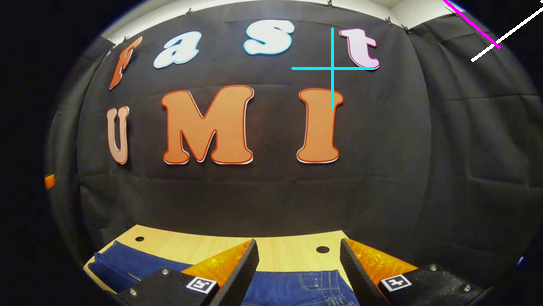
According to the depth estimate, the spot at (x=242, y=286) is eight centimetres from the camera.
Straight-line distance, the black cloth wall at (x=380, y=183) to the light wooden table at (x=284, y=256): forty-nine centimetres.
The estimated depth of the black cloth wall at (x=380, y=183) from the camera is fifty-seven centimetres.
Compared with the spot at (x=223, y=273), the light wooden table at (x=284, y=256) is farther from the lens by forty-two centimetres.
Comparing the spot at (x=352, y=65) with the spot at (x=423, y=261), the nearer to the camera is the spot at (x=423, y=261).
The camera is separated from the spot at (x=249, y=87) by fifty-six centimetres.
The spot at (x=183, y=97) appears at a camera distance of fifty-five centimetres.
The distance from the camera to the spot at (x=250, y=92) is fifty-six centimetres.
